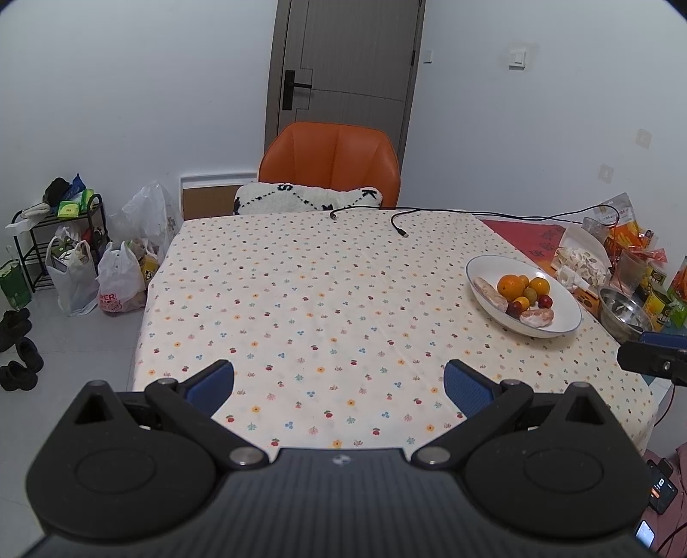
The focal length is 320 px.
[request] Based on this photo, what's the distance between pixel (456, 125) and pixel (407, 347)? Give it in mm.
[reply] approx. 1478 millimetres
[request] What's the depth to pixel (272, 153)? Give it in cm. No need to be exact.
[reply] approx. 99 centimetres
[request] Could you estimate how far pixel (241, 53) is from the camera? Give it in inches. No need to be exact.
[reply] approx. 51 inches
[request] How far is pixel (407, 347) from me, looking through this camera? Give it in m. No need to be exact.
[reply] approx. 0.36 metres
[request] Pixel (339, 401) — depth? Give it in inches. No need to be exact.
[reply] approx. 11 inches
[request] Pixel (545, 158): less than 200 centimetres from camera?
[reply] yes
